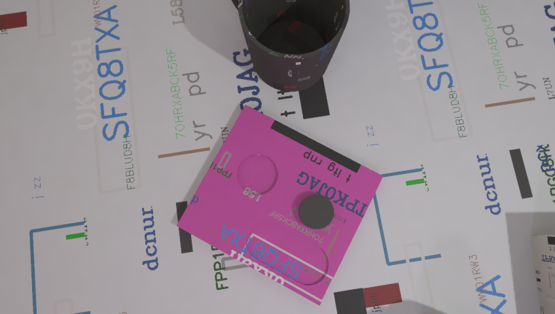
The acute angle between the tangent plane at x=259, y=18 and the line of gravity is 3 deg.
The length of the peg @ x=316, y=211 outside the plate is 0.4 inches.
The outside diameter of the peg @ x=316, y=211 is 1.2 inches.
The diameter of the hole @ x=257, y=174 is 1.5 inches.
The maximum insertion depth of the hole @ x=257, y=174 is 0.2 inches.
